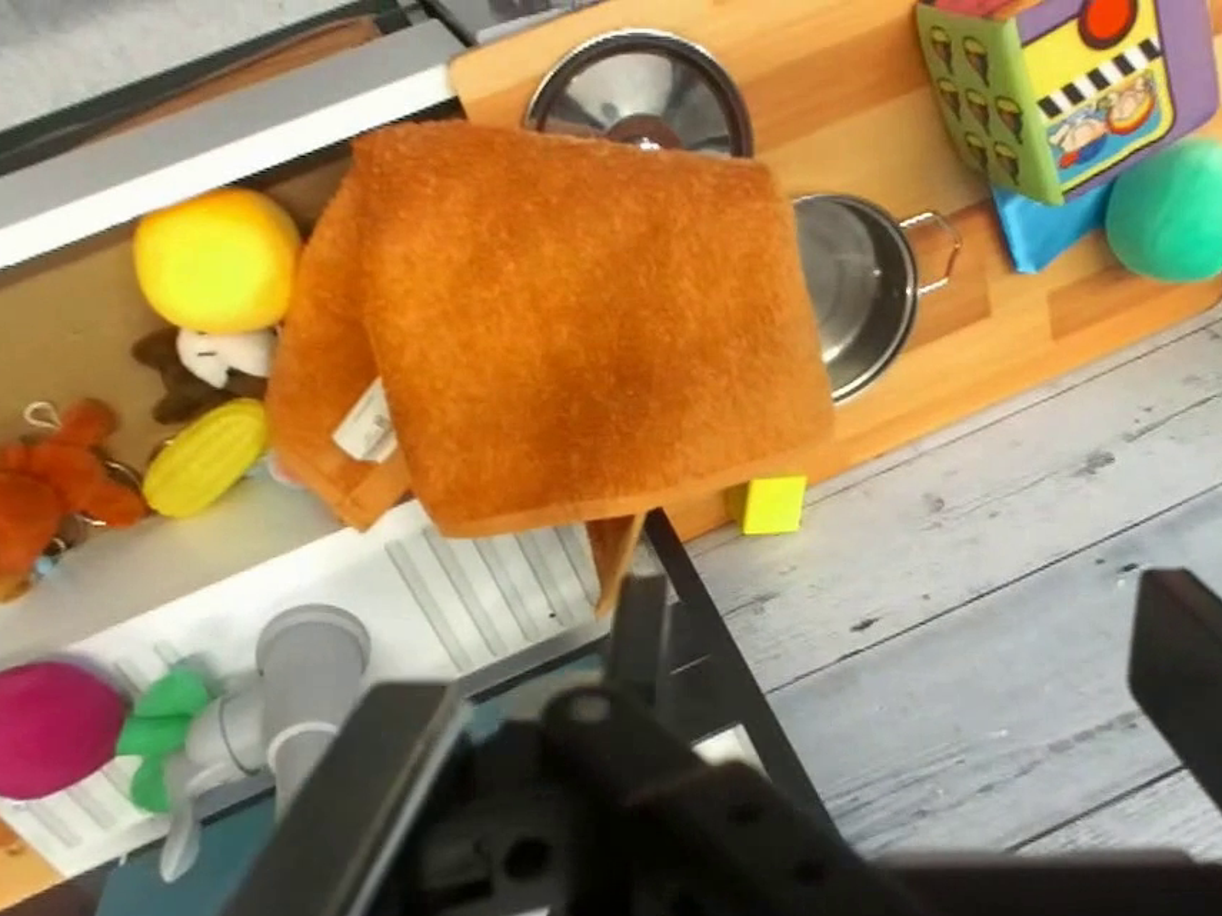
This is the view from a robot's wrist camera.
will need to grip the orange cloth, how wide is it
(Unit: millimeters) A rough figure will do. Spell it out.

One hundred fifty-one millimetres

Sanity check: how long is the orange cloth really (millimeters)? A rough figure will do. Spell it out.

Two hundred twenty-six millimetres

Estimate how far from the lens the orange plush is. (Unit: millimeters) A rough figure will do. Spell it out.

Four hundred sixty millimetres

